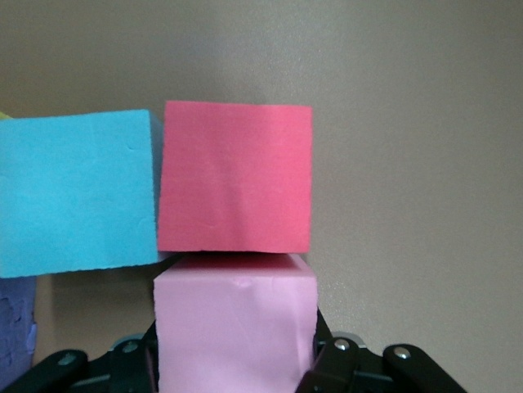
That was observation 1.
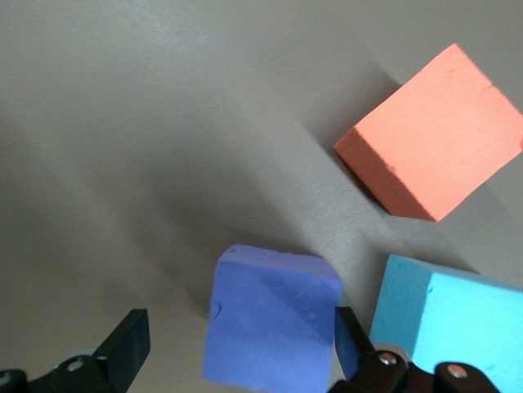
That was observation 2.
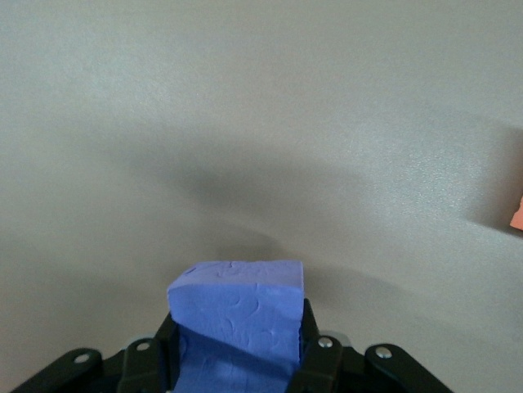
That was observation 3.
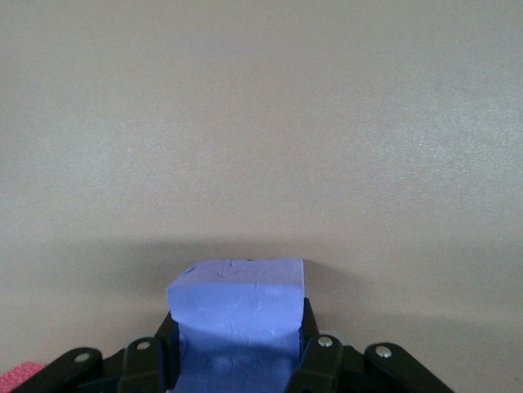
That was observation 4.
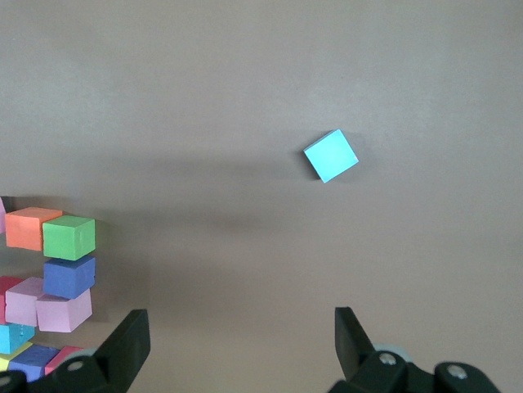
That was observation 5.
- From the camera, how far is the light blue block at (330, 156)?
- 47.6 cm
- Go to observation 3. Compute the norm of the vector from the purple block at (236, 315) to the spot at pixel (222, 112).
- 15.2 cm
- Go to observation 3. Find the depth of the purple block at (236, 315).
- 12.7 cm
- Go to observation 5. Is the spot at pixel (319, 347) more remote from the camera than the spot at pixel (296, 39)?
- yes
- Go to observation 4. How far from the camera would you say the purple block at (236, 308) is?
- 12.2 cm
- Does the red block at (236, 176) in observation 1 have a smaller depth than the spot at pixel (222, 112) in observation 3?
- yes
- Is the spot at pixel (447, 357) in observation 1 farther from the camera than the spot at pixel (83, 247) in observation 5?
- no
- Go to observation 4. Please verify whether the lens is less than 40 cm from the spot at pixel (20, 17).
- yes
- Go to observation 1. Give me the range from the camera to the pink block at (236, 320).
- 11.2 cm
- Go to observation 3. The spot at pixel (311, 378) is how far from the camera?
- 8.8 cm
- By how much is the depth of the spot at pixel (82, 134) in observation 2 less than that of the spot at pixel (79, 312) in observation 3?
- 5.9 cm
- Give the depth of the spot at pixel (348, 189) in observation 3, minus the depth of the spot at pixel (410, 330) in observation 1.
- 3.2 cm
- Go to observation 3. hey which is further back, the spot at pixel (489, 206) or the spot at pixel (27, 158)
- the spot at pixel (27, 158)
